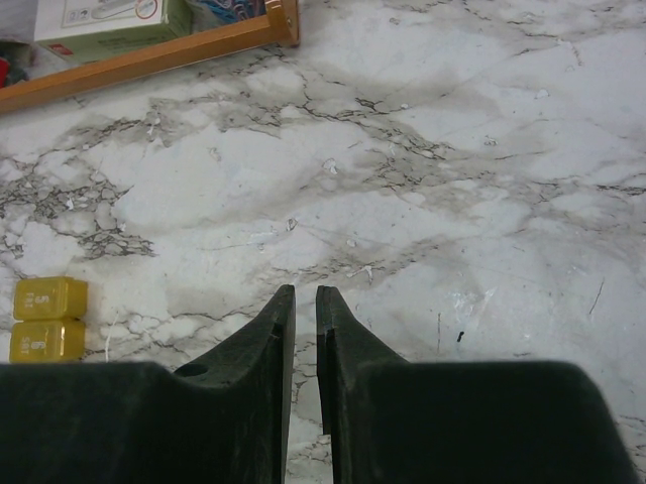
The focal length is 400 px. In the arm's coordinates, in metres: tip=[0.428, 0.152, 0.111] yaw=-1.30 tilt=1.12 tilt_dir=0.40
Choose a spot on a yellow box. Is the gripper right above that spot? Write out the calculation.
Yellow box: pixel (45, 297)
Where the gripper would land: (353, 307)
Offset right in the image ≈ -0.206 m
Offset up in the image ≈ 0.009 m
Image right, in the arm's axes = (cos(yaw), sin(yaw)) = (cos(-1.30), sin(-1.30)) = (0.267, -0.964)
Image up, in the arm's axes = (-sin(yaw), cos(yaw)) = (0.964, 0.267)
Move = offset right · image right + offset up · image up = -0.206 · (0.267, -0.964) + 0.009 · (0.964, 0.267) = (-0.046, 0.201) m
New position = tip + move = (0.428, 0.152) + (-0.046, 0.201) = (0.382, 0.353) m
Distance to move = √((-0.046)² + 0.201²) = 0.206 m
Lined up (within 0.02 m)? 0.206 ≥ 0.02, so no
